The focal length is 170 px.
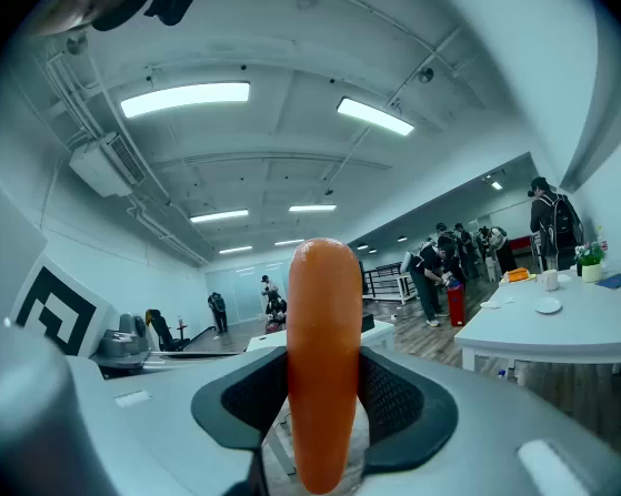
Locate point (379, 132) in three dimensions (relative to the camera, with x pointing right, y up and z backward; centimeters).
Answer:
(116.5, 205.2, -252.0)

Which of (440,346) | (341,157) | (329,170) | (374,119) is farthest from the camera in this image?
(329,170)

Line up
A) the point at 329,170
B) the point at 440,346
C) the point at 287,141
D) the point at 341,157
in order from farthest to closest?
the point at 329,170 > the point at 341,157 > the point at 287,141 > the point at 440,346

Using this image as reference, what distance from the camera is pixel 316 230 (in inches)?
233.74

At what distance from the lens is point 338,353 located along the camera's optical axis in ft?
0.26

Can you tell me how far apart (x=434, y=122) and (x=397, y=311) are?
3.60 metres

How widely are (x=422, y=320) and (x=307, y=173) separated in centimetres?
367.4

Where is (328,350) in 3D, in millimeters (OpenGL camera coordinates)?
(9, -55, -80)

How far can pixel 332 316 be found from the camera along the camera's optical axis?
0.277 feet

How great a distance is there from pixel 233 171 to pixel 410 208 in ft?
12.03

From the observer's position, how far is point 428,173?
2.70 metres

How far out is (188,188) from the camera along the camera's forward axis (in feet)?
9.87

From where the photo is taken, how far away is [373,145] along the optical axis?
9.307 ft

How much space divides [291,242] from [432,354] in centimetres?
508.2

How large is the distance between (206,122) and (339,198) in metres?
3.68

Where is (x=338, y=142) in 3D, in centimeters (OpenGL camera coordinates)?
(46.5, 188.1, -272.0)

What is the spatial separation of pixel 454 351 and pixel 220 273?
6.10 m

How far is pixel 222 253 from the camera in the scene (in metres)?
5.50

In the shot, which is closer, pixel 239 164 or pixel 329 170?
pixel 239 164

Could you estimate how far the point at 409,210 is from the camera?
3230 mm

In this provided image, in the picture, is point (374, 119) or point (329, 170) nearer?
point (374, 119)

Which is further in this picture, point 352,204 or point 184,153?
point 352,204

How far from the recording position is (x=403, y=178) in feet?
10.62
